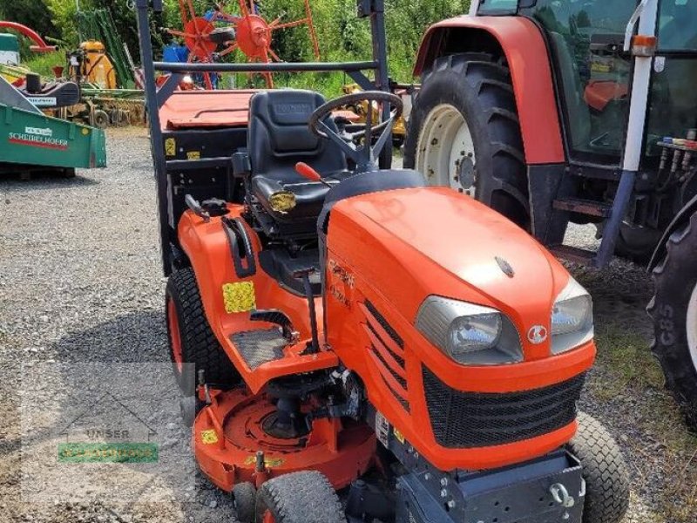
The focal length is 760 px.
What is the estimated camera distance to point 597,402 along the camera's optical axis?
3.17 m

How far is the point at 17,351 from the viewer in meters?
3.73

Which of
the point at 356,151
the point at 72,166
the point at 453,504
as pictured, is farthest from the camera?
the point at 72,166

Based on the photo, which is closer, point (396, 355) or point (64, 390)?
point (396, 355)

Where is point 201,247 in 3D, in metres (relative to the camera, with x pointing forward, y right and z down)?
(3.02, -0.58, -0.05)

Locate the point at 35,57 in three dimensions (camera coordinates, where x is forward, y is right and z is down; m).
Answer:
(21.75, -8.98, -5.86)

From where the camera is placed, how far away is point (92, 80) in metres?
13.9

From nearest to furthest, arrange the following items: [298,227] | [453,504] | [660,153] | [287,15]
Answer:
[453,504] → [298,227] → [660,153] → [287,15]

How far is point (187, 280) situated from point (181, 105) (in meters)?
1.17

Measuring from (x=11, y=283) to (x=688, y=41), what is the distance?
402 centimetres

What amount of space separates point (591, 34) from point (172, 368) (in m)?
2.50

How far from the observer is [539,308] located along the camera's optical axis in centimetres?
170

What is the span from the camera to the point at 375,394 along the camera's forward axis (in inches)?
78.0

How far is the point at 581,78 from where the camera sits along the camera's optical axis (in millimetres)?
3619

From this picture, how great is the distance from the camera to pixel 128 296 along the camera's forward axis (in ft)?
14.7

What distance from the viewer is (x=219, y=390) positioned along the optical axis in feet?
9.60

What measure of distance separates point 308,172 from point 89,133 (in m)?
6.59

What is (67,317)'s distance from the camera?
4176 mm

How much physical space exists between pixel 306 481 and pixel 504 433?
0.56m

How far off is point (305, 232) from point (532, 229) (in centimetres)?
125

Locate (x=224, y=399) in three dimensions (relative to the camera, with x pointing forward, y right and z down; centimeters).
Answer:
(286, -47, 52)

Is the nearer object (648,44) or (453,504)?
(453,504)

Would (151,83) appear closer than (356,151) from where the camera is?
No
